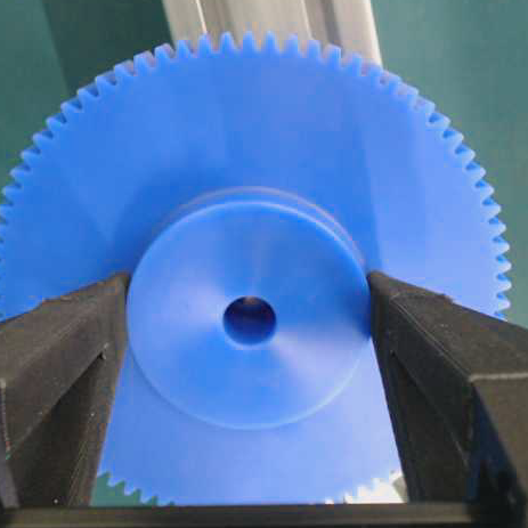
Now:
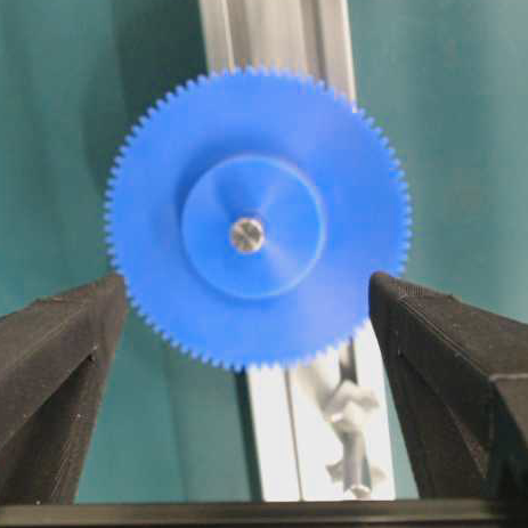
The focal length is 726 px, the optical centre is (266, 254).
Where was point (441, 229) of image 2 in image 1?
[511, 215]
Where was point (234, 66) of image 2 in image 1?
[204, 31]
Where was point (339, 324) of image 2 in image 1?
hidden
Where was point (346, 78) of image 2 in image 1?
[365, 29]
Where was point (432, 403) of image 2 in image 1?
on the gripper
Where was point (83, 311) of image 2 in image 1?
on the gripper
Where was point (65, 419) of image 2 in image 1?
on the gripper
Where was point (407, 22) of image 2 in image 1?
out of view
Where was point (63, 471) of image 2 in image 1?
on the gripper
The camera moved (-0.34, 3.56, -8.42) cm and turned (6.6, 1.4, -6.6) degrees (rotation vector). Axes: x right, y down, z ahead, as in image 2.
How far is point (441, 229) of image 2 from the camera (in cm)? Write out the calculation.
Match in image 1: (511, 215)
Lens distortion: small
Without the rotation = (511, 215) rotated by (-6.6, -1.4, 6.6) degrees = (490, 326)
Disparity in y = 326 - 229 = 97 px
Pixels from centre = 326 - 254 = 72 px
Depth = (focal length * move down - pixels from centre * move ahead) / disparity = (726 * 3.56 - 72 * (-8.42)) / 97 = (2584.56 - (-606.24)) / 97 = 3190.8 / 97 = 32.9 cm
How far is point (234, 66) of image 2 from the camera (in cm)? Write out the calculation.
Match in image 1: (204, 31)
Lens distortion: small
Without the rotation = (204, 31) rotated by (-6.6, -1.4, 6.6) degrees = (209, 113)
Disparity in y = 113 - 66 = 47 px
Pixels from centre = 113 - 254 = -141 px
Depth = (focal length * move down - pixels from centre * move ahead) / disparity = (726 * 3.56 - (-141) * (-8.42)) / 47 = (2584.56 - 1187.22) / 47 = 1397.34 / 47 = 29.7 cm
